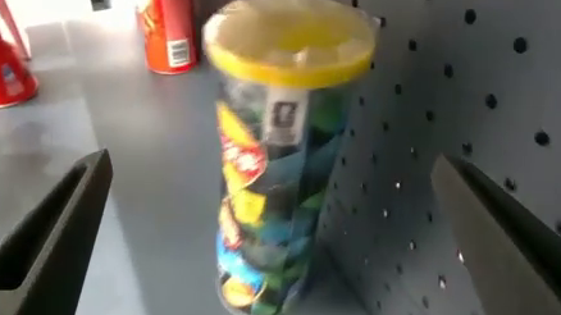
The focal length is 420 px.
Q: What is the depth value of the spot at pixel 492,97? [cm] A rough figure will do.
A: About 18 centimetres from the camera.
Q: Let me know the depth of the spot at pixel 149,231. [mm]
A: Around 353 millimetres.
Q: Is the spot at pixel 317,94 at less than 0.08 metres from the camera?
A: No
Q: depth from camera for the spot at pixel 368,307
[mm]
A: Close to 306 millimetres.
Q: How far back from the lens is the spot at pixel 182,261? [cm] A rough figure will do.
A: 34 centimetres from the camera.
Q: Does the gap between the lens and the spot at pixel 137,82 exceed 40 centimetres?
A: Yes
